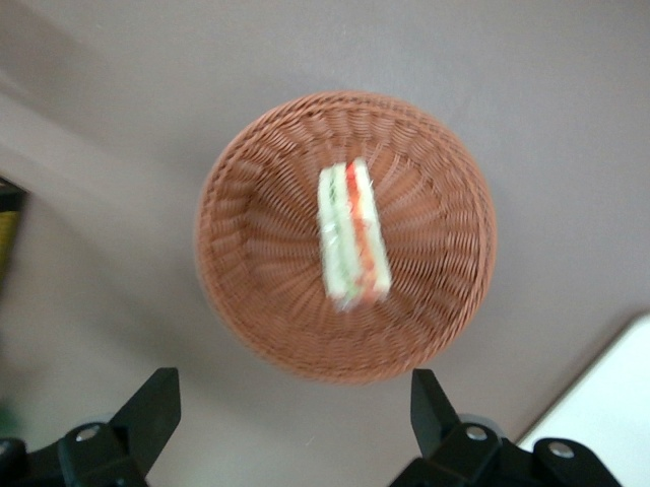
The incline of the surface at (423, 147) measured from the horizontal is 58 deg.
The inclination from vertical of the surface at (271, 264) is 86 deg.
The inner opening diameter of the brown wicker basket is 27.4 cm.
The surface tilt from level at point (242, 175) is 61 deg.
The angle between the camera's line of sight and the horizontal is 75 deg.
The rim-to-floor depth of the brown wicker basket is 4.4 cm.
